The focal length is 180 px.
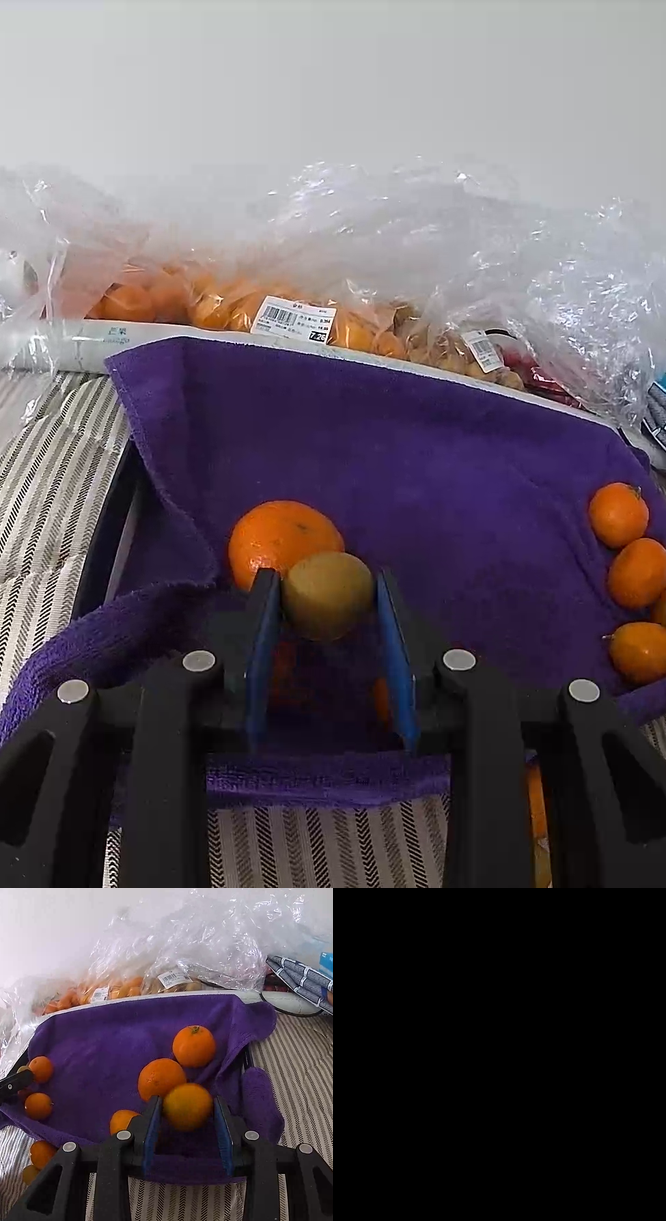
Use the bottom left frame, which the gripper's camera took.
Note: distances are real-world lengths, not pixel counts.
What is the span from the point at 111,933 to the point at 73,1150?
420 mm

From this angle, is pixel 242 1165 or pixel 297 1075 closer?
pixel 242 1165

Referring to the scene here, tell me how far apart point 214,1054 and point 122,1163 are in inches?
5.19

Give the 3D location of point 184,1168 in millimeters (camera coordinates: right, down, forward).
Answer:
(9, 65, 90)

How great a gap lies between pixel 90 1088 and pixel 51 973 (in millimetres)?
447

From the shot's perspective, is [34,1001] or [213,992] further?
[34,1001]

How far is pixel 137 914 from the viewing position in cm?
30.7

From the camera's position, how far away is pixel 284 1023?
0.214m

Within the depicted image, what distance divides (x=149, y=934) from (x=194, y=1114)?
0.358 metres

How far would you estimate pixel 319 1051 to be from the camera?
16.4 cm

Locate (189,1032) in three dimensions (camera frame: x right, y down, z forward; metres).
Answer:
(0.021, -0.021, 0.172)

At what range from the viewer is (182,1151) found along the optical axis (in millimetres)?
123

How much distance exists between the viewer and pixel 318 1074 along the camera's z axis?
0.468 ft

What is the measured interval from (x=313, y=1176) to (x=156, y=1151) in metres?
0.111

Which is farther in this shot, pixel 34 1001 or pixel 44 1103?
pixel 34 1001

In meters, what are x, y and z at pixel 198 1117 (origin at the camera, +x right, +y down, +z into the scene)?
(0.019, 0.039, 0.107)

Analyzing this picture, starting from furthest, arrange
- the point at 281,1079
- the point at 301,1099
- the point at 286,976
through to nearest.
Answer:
the point at 286,976
the point at 281,1079
the point at 301,1099

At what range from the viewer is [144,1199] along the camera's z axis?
0.104 metres

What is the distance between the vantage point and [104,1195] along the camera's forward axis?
45 mm

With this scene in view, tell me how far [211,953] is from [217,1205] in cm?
32.2

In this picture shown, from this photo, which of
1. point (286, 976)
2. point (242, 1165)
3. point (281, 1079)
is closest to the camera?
point (242, 1165)

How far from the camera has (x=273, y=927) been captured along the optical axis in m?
0.154

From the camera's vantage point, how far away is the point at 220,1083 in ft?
0.487
